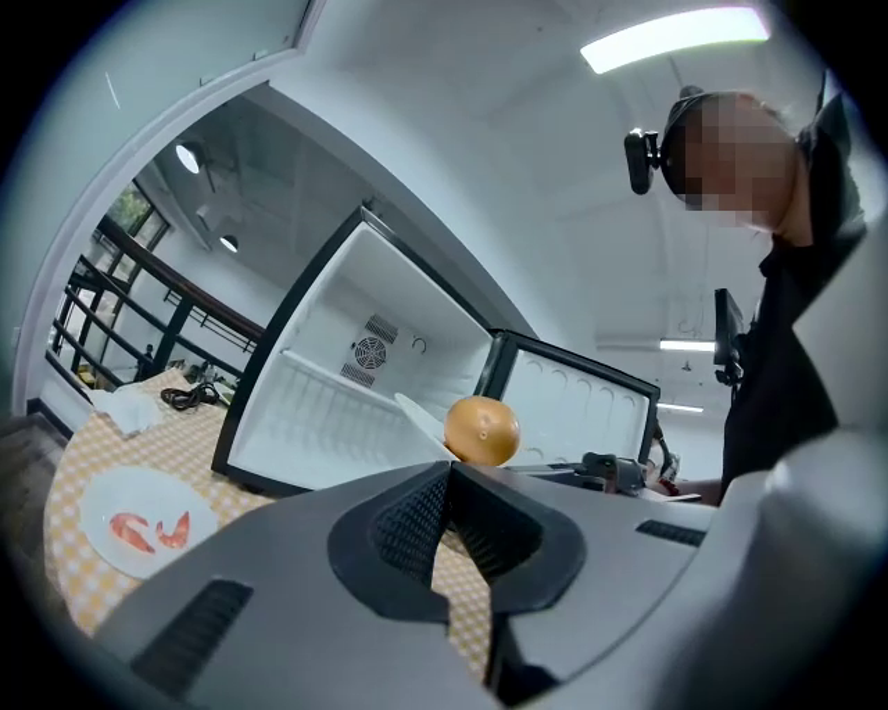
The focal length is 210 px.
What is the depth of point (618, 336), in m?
3.521
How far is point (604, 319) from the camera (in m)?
3.374
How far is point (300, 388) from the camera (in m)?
0.430
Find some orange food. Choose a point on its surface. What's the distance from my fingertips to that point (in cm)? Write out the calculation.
Where the fingertips would meet: pixel (462, 453), depth: about 11.0 cm
Orange food: pixel (482, 429), depth: about 19.9 cm
Ahead = object depth - fingertip depth = 19.9 - 11.0 = 8.9 cm
Right of the fingertips: about 2.6 cm
Down from the fingertips: about 1.8 cm
Total distance = sqrt(ahead^2 + right^2 + down^2) = sqrt(8.9^2 + 2.6^2 + 1.8^2) = 9.4 cm
